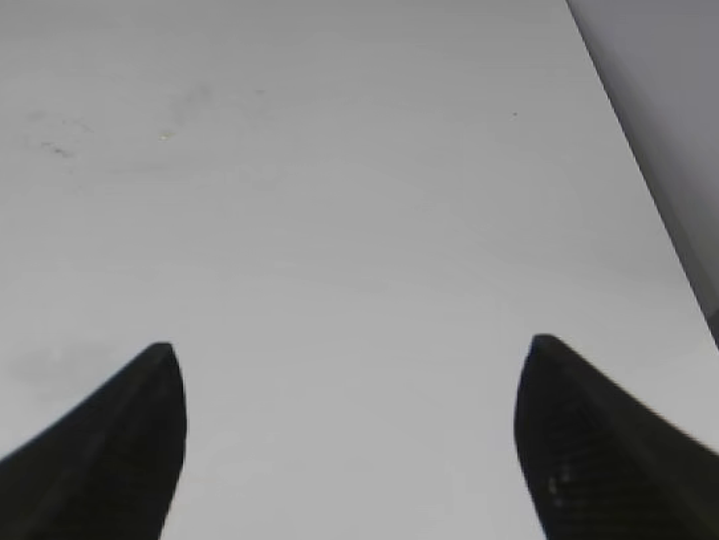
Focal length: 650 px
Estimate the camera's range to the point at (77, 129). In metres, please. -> I'd say 0.440m.
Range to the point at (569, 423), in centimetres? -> The camera is 9.9cm from the point at (569, 423).
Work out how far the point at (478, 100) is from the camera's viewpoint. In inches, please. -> It's about 20.0in away.
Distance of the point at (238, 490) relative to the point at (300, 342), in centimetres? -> My estimate is 8.5cm.
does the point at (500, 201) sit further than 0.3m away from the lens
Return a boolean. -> True
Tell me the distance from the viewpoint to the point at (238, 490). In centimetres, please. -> It's roughly 31.0cm from the lens.
